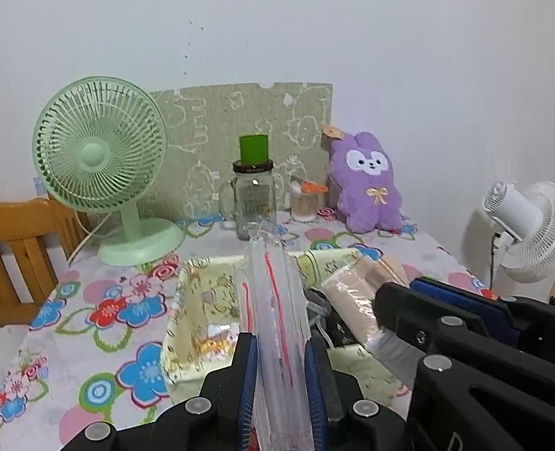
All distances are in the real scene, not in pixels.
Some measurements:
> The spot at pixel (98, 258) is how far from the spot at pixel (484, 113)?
Going straight from the spot at pixel (484, 113) to the spot at pixel (98, 258) covers 98.8 centimeters.
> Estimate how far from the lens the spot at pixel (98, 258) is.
The depth of the spot at pixel (98, 258) is 55.6 centimeters.
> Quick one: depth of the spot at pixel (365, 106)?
The spot at pixel (365, 106) appears at a camera distance of 68.4 centimeters.
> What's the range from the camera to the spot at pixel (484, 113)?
The distance from the camera to the spot at pixel (484, 113) is 73.3 centimeters.
